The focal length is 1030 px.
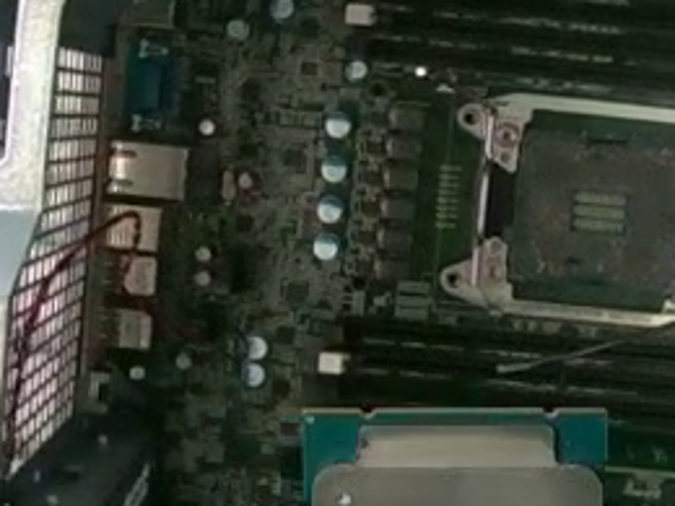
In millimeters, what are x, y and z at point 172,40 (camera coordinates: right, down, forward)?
(-56, -73, 351)

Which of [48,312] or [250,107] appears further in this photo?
[250,107]

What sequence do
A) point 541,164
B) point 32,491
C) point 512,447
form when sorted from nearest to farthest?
1. point 512,447
2. point 32,491
3. point 541,164

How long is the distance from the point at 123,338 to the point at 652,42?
20.4 cm

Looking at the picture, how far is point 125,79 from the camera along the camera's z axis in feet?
1.113

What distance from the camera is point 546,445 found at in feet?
0.518

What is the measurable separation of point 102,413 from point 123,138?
0.296ft

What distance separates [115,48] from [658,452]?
8.94 inches

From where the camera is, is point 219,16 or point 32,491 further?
point 219,16

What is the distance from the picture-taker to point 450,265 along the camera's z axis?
35.6 cm

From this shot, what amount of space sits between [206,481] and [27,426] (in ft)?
0.328

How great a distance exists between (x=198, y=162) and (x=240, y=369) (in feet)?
0.240

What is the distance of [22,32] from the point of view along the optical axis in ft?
0.709

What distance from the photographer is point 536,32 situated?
0.344 metres

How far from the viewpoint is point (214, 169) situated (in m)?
0.355

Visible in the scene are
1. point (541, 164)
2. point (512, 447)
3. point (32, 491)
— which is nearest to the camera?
point (512, 447)

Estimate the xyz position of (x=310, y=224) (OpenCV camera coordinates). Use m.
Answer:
(-0.009, -0.010, 0.356)

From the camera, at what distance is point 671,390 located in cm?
35.7

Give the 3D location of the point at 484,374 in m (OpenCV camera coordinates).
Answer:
(0.051, 0.042, 0.360)

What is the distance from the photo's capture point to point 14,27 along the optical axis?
21.8 cm

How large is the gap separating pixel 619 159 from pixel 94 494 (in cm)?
19.8

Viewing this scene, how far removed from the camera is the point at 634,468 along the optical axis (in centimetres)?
35.9
